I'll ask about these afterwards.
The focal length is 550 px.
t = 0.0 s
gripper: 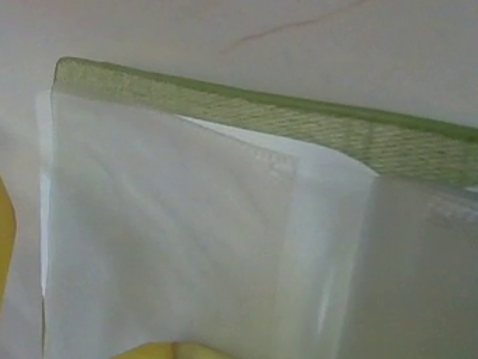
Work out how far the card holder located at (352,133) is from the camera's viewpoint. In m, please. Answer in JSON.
{"value_m": 0.08}
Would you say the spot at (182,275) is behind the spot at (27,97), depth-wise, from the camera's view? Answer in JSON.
{"value": false}
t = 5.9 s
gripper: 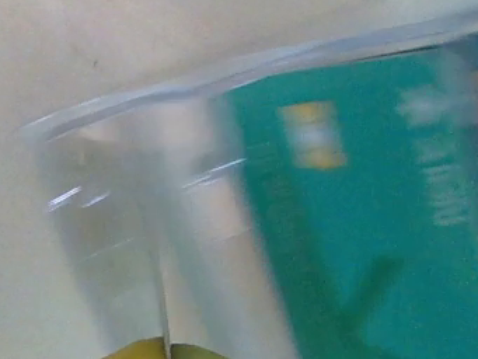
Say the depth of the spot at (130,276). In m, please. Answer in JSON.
{"value_m": 0.14}
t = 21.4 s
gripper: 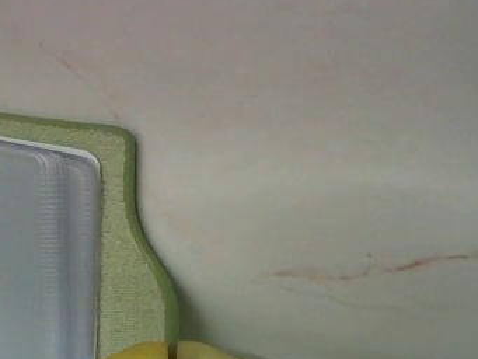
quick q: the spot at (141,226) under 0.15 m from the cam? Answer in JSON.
{"value": true}
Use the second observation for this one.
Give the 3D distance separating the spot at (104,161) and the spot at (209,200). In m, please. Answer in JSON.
{"value_m": 0.03}
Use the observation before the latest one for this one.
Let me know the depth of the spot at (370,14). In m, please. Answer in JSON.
{"value_m": 0.15}
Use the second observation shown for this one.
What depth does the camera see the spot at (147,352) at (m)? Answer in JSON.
{"value_m": 0.08}
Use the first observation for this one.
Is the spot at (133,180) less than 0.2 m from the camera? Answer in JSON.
{"value": true}
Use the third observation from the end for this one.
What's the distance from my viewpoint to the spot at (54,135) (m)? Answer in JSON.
{"value_m": 0.14}
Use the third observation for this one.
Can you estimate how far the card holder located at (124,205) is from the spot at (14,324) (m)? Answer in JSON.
{"value_m": 0.05}
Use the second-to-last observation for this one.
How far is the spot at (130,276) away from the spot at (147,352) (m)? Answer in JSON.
{"value_m": 0.05}
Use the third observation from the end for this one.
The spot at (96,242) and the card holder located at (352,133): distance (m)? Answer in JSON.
{"value_m": 0.07}
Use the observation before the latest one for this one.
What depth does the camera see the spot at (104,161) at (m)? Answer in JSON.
{"value_m": 0.13}
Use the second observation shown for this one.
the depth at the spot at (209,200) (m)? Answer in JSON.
{"value_m": 0.14}
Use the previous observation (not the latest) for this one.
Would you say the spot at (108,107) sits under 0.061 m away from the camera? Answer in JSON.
{"value": false}
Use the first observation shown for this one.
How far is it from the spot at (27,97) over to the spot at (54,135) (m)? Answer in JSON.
{"value_m": 0.02}
